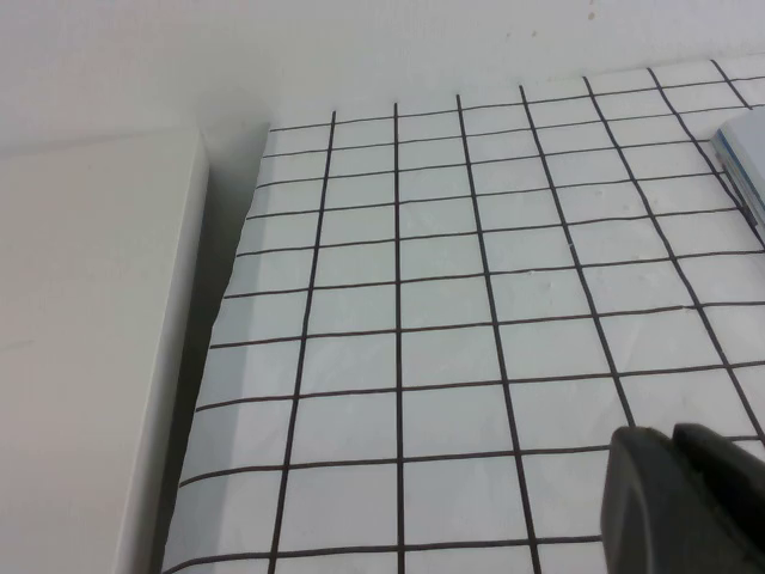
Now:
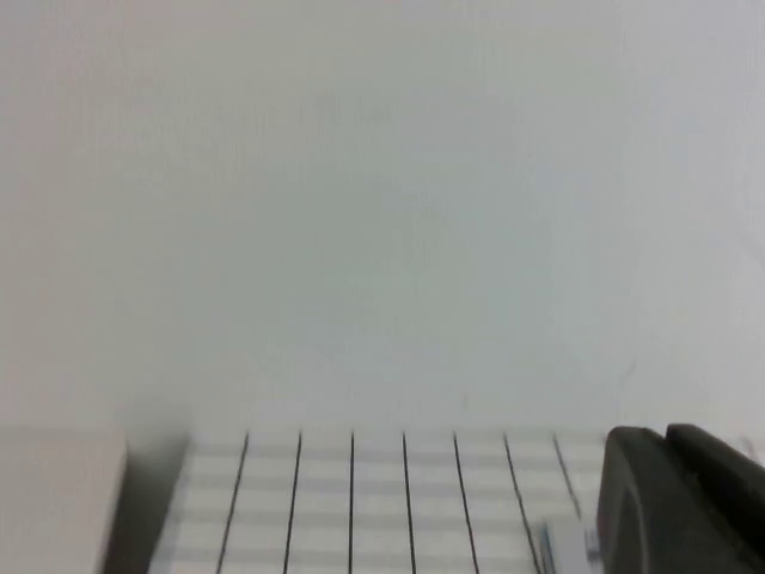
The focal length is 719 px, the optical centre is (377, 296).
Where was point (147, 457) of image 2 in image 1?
[230, 159]
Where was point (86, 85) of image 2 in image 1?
out of view
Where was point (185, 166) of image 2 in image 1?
out of view
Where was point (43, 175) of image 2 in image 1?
out of view
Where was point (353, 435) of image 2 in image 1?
[459, 102]
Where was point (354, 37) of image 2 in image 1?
out of view
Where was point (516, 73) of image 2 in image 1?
out of view
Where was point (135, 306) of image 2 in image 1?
out of view
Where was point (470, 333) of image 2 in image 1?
out of view
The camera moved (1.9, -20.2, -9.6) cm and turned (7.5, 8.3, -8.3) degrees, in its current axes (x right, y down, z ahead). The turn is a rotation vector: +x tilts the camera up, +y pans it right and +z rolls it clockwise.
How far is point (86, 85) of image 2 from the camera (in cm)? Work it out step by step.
In image 1: out of view, so can't triangulate
Depth by eye ~ 50.4 cm
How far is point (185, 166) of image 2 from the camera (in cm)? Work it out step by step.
In image 1: out of view, so can't triangulate
Depth by eye ~ 53.5 cm
